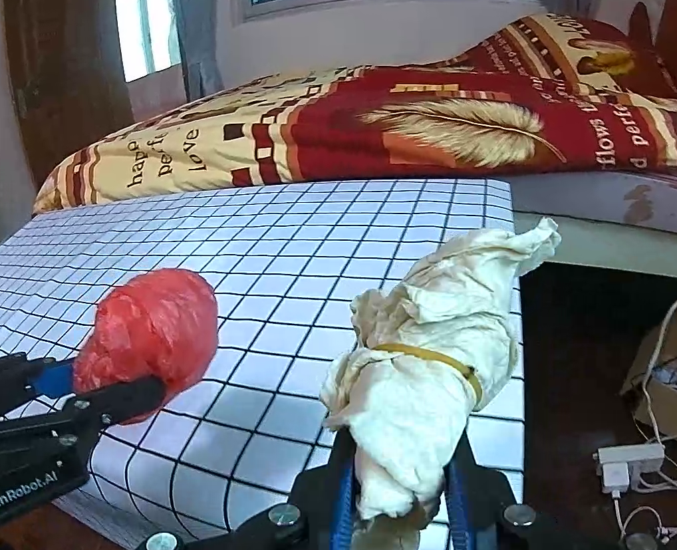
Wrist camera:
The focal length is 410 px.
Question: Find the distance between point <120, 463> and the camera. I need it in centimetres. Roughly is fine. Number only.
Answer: 25

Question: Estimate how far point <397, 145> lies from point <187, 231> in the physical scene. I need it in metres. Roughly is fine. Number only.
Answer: 0.35

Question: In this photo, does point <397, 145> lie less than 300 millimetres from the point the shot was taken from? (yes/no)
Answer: no

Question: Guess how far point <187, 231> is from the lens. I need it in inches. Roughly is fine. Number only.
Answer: 23

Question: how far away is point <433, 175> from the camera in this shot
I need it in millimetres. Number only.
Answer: 630

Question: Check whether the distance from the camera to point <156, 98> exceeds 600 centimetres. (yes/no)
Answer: no

